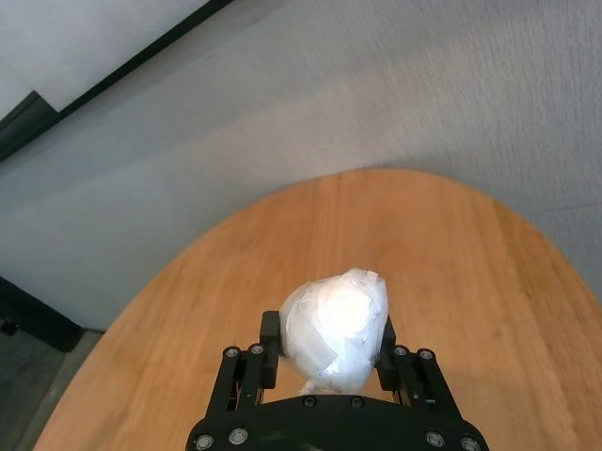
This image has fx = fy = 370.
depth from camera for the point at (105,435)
0.395 m
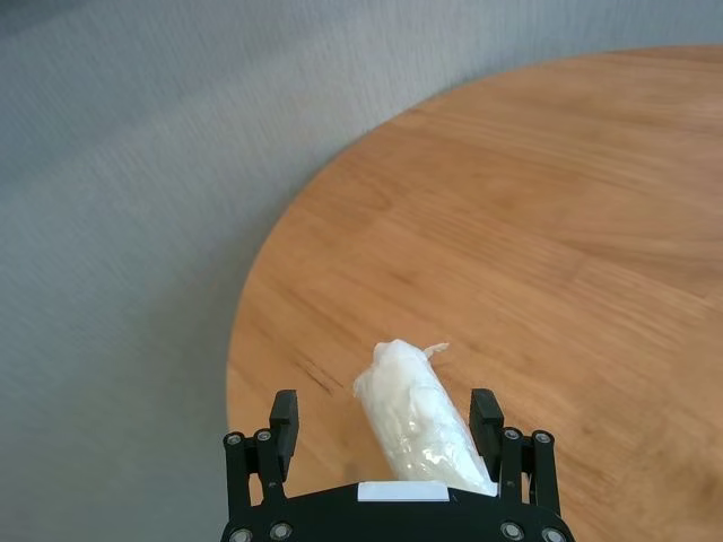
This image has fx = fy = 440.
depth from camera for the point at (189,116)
0.406 m
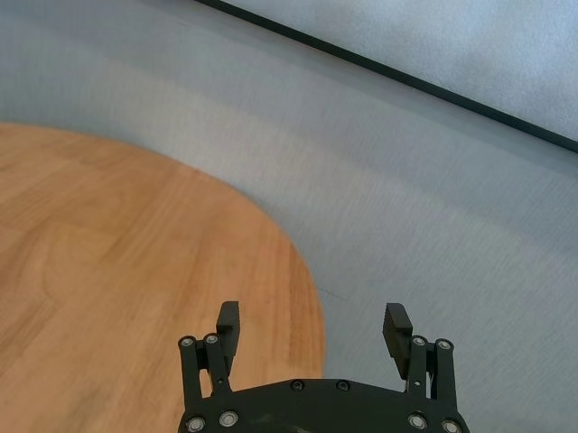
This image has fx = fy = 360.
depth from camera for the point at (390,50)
0.438 m
